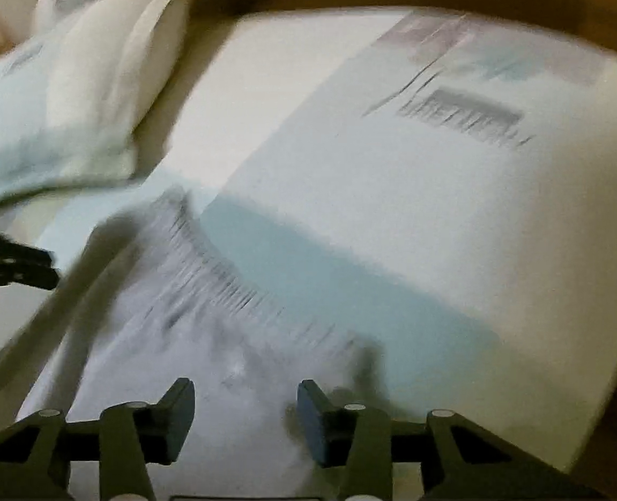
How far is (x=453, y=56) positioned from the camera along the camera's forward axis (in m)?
0.326

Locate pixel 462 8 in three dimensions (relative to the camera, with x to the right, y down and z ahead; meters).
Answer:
(0.185, -0.278, 0.373)

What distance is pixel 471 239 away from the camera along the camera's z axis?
22.1 centimetres

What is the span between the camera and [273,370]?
0.723 feet

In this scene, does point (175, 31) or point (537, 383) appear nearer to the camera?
point (537, 383)

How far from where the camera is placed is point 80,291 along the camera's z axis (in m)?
0.324

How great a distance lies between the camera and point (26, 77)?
398 mm

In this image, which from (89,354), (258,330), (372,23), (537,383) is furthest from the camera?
(372,23)

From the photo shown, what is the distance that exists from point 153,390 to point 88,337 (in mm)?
95

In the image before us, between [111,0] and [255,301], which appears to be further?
[111,0]

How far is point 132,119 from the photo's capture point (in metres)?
0.392

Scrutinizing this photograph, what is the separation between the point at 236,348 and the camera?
0.237 meters

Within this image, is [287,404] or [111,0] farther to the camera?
[111,0]

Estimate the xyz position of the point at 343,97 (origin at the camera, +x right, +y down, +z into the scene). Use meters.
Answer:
(0.035, -0.138, 0.342)

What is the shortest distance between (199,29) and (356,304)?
62.9cm

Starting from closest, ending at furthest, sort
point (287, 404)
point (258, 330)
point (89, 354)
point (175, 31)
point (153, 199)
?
point (287, 404) < point (258, 330) < point (89, 354) < point (153, 199) < point (175, 31)

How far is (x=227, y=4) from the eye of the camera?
0.571 meters

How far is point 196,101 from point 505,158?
1.161ft

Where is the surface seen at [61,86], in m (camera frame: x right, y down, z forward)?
(-0.281, -0.207, 0.382)

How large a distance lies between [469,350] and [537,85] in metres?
0.236

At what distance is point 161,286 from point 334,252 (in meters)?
0.136

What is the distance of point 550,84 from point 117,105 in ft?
1.395

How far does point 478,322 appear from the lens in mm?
194
